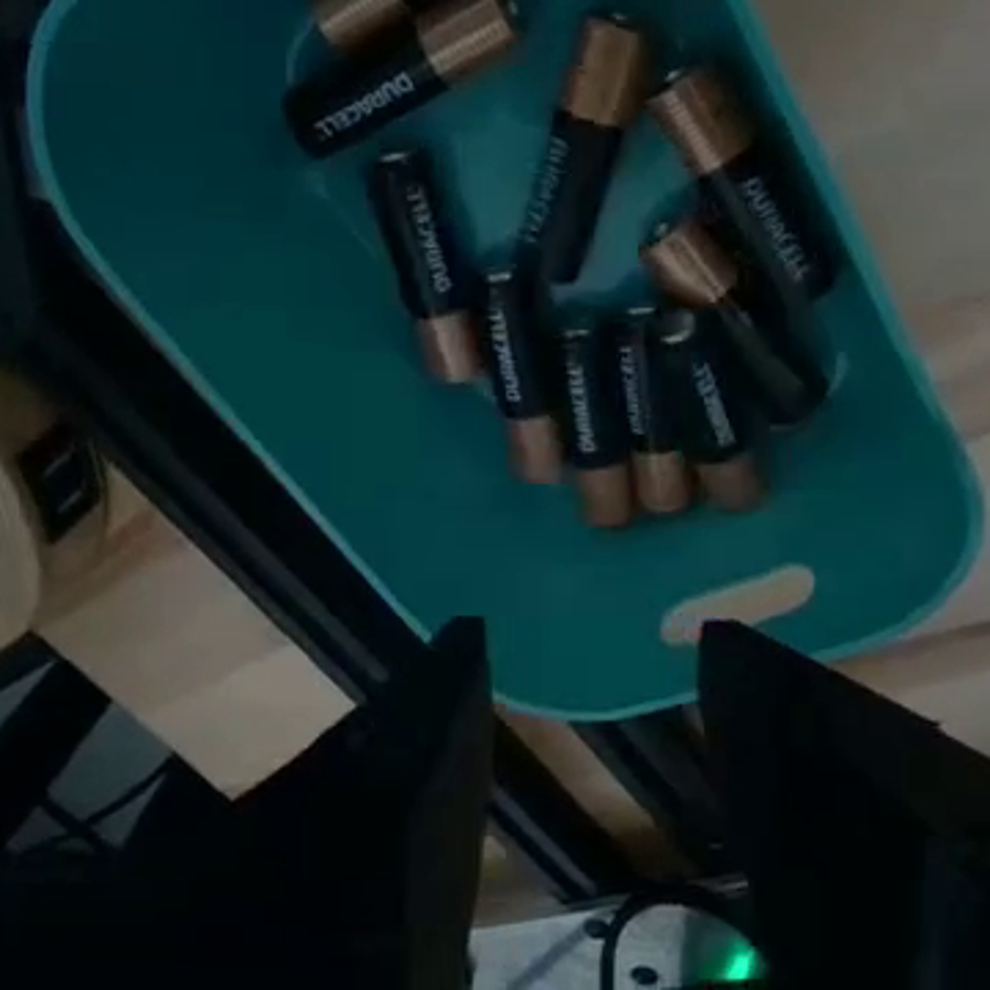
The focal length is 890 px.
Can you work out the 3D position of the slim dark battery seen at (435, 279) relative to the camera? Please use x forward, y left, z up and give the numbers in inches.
(7.3, 0.6, 1.8)
